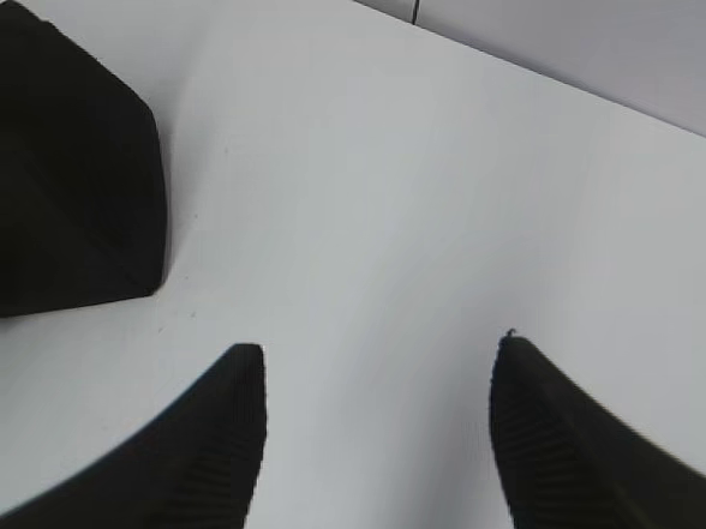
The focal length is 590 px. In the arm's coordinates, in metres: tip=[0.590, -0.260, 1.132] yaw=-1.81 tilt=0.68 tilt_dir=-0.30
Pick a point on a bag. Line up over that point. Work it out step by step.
Bag: pixel (71, 179)
Going straight down, the gripper lands at: (352, 408)
Gap right in the image ≈ -0.167 m
Gap up in the image ≈ 0.132 m
Image right, in the arm's axes = (cos(yaw), sin(yaw)) = (cos(-1.81), sin(-1.81)) = (-0.237, -0.972)
Image up, in the arm's axes = (-sin(yaw), cos(yaw)) = (0.972, -0.237)
Move = gap right × image right + gap up × image up = -0.167 × (-0.237, -0.972) + 0.132 × (0.972, -0.237) = (0.168, 0.131) m
New position = tip + move = (0.590, -0.260) + (0.168, 0.131) = (0.758, -0.129) m
Distance to move = √(0.168² + 0.131²) = 0.213 m
Lined up already (within 0.02 m)? 0.213 ≥ 0.02, so no
